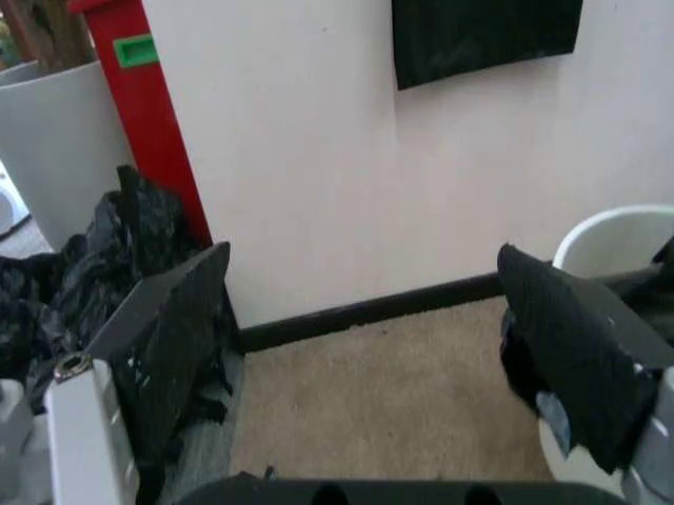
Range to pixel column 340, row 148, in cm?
Its depth is about 64.3 cm.
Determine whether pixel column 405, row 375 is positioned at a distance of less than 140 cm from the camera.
Yes
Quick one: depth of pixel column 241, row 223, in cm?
Depth: 68.5 cm.
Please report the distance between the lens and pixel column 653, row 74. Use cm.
63.9 cm.
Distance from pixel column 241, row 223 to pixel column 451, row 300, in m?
Close to 0.506 m.
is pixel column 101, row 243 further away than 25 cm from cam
Yes
